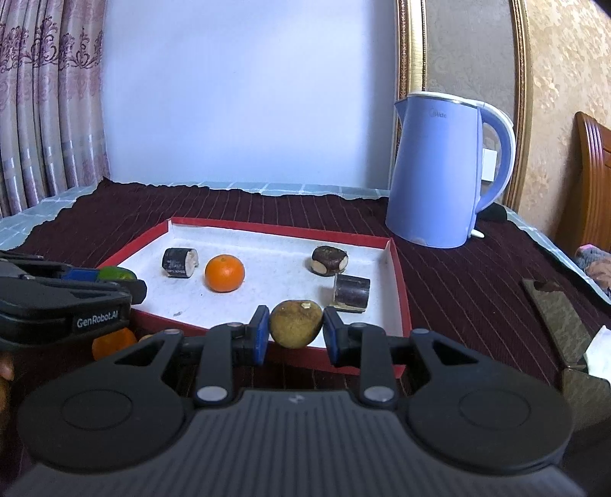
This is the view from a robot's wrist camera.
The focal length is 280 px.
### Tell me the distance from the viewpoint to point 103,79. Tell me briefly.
Point 103,79 appears at a camera distance of 35.7 inches.

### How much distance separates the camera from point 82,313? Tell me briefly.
Seen from the camera, point 82,313 lies at a depth of 3.8 inches.

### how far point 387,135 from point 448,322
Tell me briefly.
The 3D distance between point 387,135 and point 448,322 comes to 27.0 inches.

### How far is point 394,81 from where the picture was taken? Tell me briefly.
The range from the camera to point 394,81 is 27.9 inches.

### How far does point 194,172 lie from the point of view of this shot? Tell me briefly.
Point 194,172 has a depth from the camera of 39.6 inches.

